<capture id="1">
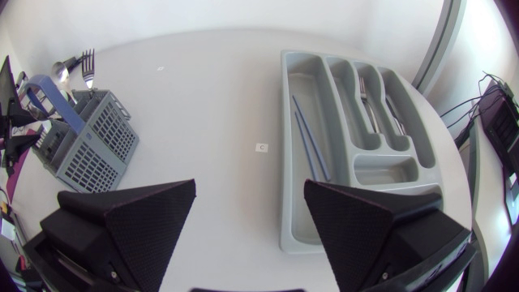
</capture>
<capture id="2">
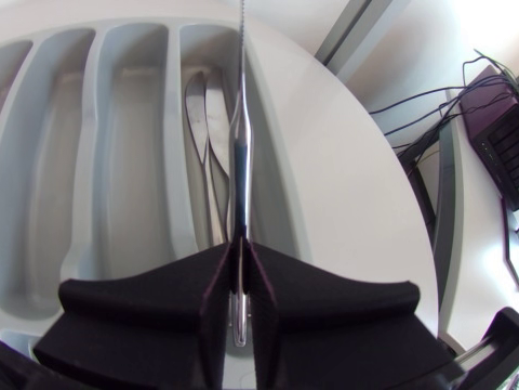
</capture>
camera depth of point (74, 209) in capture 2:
122 millimeters
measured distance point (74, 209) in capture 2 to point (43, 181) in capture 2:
56 millimeters
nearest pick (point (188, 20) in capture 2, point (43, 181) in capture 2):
point (43, 181) in capture 2
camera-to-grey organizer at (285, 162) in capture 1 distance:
214 millimeters
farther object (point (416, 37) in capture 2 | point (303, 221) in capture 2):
point (416, 37) in capture 2
